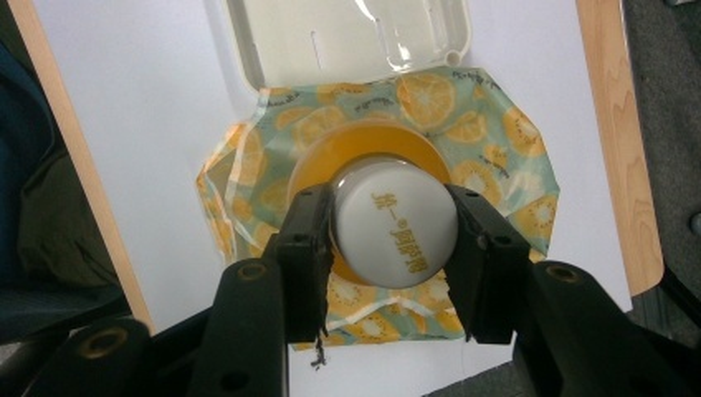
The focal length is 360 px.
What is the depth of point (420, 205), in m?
0.090
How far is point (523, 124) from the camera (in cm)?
28.8
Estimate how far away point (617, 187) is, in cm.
42.7
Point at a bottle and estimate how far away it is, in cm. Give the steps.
Pixel: (395, 222)
Endpoints: (334, 223), (457, 223)
Apparent size = 457 - 334 = 123 px
Actual size ≈ 3.1 cm
Distance = focal length · actual size / apparent size = 360 · 3.1 / 123 = 9.1 cm
